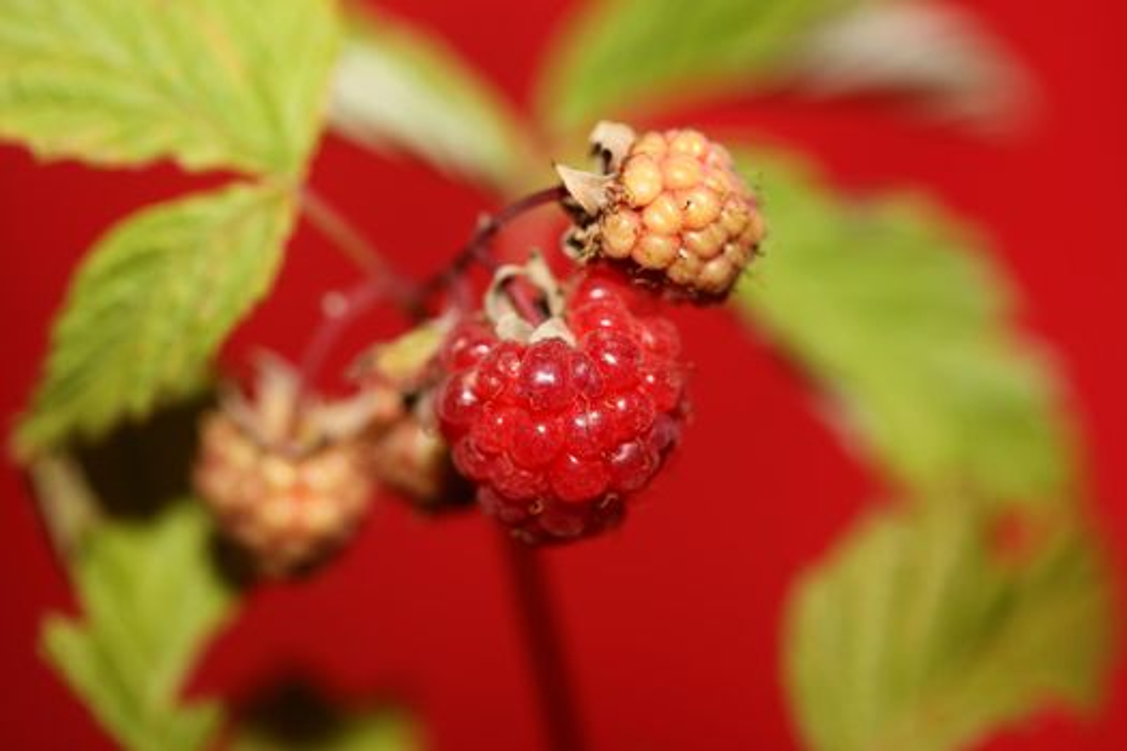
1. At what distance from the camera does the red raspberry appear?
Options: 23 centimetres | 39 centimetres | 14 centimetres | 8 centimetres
14 centimetres
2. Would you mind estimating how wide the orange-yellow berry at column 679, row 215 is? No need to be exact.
1 centimetre
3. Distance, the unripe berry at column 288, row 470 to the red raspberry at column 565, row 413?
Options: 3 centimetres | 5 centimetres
3 centimetres
